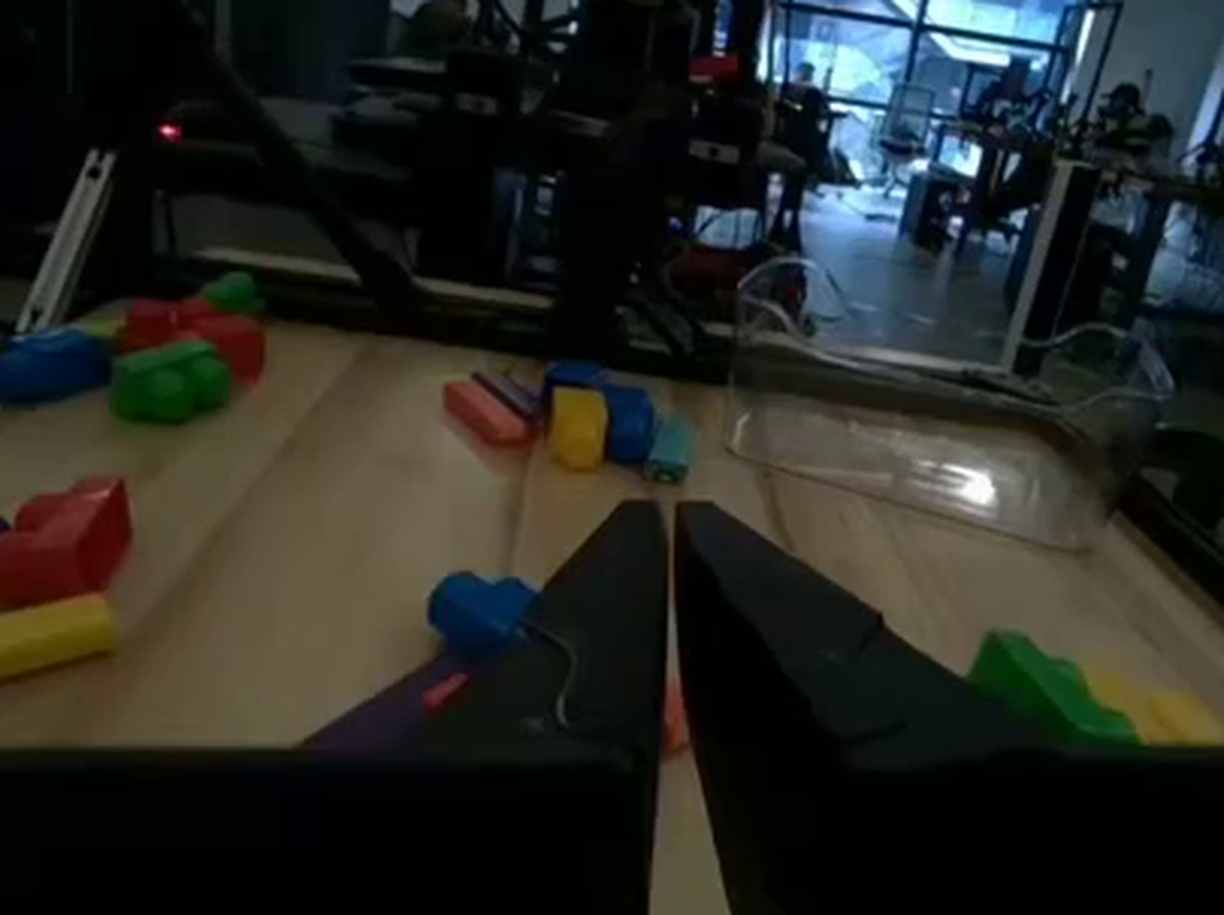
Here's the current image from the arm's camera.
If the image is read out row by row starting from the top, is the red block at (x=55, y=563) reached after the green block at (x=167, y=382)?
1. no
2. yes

2

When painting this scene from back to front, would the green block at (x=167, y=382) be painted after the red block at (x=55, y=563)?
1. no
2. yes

1

